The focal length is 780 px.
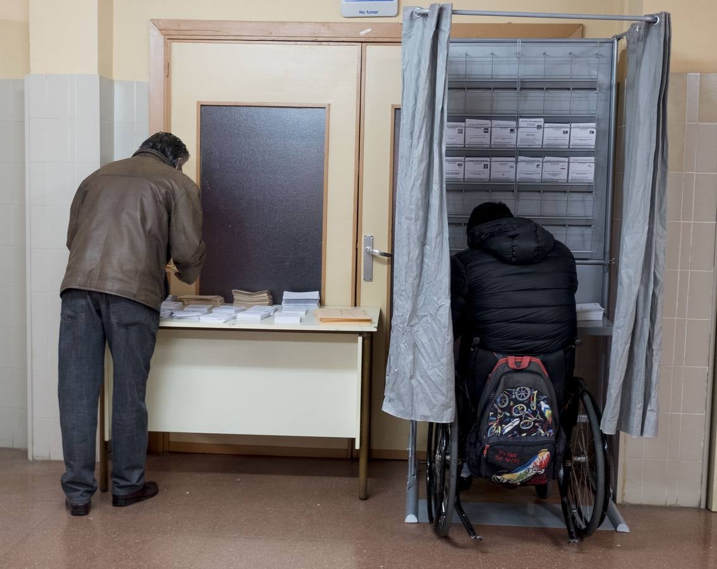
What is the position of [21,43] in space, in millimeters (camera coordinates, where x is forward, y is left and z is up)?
(3951, 1700, 1213)

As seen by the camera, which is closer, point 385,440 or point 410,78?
point 410,78

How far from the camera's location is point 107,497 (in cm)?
339

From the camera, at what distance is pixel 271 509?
3297 mm

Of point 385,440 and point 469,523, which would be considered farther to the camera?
point 385,440

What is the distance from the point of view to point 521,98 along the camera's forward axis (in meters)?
3.54

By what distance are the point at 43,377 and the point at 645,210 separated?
2.88 metres

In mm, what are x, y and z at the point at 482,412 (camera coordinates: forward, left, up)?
(2818, -446, -461)

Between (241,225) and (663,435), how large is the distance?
2225 mm

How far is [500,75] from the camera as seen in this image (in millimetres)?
3529

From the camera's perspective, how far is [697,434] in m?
3.40

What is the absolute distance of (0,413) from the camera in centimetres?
410

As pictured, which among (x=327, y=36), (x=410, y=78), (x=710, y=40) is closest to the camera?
(x=410, y=78)

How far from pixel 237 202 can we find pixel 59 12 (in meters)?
1.23

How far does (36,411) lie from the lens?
12.7 feet

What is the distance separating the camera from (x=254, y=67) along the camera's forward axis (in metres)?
3.92

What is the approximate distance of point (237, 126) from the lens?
3947 millimetres

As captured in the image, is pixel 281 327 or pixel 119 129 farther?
pixel 119 129

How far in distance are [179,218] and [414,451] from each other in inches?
54.8

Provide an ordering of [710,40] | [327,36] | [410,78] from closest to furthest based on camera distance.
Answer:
[410,78]
[710,40]
[327,36]

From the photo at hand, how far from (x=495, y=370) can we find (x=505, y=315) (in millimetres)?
201

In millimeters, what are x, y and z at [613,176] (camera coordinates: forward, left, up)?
(3463, -1126, 479)

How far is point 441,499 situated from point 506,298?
802 millimetres
